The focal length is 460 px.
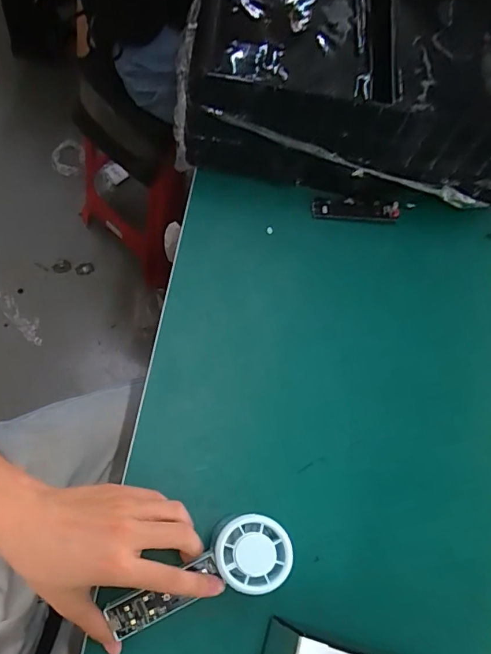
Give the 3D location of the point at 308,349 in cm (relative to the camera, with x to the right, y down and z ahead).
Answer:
(5.8, 3.0, 48.2)

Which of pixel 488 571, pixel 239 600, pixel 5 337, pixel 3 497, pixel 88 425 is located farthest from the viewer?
pixel 5 337

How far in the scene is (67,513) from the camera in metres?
0.294

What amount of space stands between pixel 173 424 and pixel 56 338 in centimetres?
85.9

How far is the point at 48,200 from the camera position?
126.9 centimetres

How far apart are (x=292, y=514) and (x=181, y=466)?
0.357 ft

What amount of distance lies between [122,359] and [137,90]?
0.581m

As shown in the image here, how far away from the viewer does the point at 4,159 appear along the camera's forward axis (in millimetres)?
1587

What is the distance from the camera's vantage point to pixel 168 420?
42.3 centimetres

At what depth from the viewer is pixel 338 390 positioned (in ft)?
1.549

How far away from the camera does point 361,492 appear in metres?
0.430

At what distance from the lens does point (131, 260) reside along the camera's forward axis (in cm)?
127.0

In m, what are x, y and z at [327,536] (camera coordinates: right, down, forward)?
(0.072, 0.192, 0.401)

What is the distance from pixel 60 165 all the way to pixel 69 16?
0.360 m

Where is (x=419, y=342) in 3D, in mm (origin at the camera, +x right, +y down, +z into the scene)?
(172, 26, 515)

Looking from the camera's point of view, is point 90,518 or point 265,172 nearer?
point 90,518

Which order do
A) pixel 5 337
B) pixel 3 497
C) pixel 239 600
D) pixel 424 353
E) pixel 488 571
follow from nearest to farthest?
pixel 3 497 → pixel 239 600 → pixel 488 571 → pixel 424 353 → pixel 5 337

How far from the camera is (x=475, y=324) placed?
0.533 meters

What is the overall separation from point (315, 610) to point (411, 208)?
0.426 meters

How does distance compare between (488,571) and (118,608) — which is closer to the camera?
(118,608)

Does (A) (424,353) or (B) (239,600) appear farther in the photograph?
(A) (424,353)

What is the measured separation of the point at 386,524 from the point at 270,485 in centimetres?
11.4

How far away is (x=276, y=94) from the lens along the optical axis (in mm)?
479
